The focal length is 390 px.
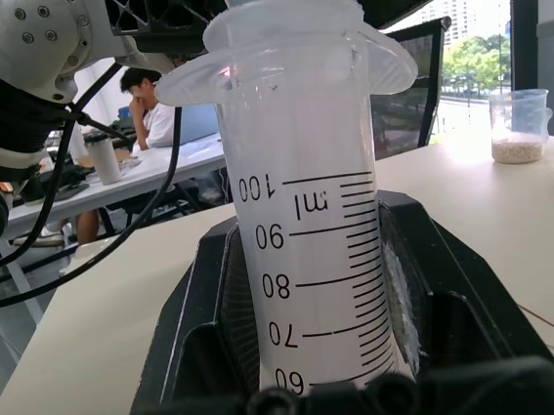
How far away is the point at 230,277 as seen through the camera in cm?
7.3

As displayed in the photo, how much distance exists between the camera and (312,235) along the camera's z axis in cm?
7.4

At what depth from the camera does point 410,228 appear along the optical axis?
7.4 centimetres

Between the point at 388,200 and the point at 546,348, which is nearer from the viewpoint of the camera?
the point at 546,348

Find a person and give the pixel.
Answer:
(165,117)

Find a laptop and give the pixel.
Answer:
(197,123)

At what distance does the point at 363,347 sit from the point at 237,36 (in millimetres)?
67

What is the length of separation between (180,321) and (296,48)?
5.3 cm

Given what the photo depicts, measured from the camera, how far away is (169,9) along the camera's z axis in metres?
0.095

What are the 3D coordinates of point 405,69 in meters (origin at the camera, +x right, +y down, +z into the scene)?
(0.030, -0.032, 0.090)

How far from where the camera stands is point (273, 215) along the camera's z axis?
2.98 inches

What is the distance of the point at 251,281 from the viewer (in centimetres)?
8.1

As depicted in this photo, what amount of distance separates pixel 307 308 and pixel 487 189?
48.8 centimetres

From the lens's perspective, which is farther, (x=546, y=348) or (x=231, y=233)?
(x=231, y=233)

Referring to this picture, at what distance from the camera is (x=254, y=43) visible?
2.84 inches

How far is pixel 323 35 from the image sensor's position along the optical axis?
0.072 metres

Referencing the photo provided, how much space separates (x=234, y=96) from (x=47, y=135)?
8.42 inches

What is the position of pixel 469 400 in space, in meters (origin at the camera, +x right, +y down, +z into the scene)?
(0.029, 0.029, 0.057)
